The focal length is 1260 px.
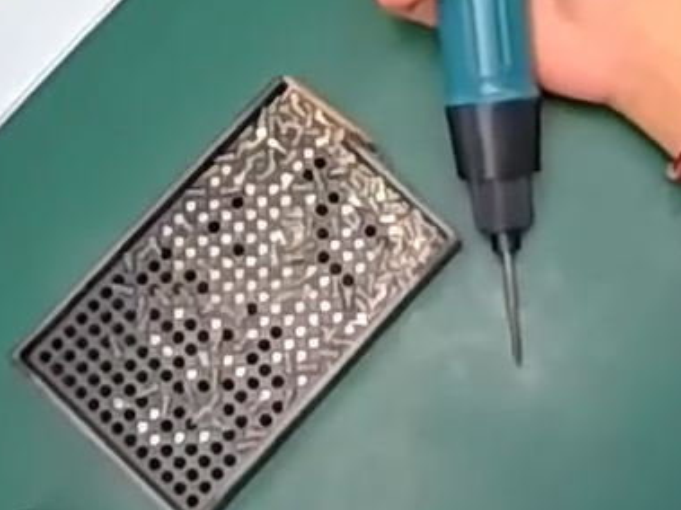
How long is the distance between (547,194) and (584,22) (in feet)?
0.221

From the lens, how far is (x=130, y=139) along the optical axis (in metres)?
0.498

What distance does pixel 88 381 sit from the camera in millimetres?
459

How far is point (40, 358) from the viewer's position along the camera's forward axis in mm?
458

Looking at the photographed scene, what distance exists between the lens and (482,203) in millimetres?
442

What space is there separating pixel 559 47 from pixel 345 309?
0.120 meters

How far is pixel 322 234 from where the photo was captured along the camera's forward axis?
45.7 cm

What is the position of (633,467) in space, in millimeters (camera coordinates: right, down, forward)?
(106, 77, 453)

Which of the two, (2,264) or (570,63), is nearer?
(570,63)

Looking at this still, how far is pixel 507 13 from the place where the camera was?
42.8 cm

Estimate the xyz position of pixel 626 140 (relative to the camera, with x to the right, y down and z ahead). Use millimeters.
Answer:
(105, -42, 454)

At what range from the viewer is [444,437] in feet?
1.508

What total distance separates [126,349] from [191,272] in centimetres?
3.5

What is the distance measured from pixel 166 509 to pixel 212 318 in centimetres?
6.7

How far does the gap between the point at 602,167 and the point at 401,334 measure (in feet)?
0.314

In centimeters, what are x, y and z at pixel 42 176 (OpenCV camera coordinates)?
(-11.4, -3.1, 50.0)

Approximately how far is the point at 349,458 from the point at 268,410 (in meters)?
0.035

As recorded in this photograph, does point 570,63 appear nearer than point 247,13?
Yes

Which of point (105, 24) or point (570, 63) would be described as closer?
point (570, 63)

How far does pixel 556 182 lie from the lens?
0.459 meters

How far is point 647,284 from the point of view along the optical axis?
1.487ft
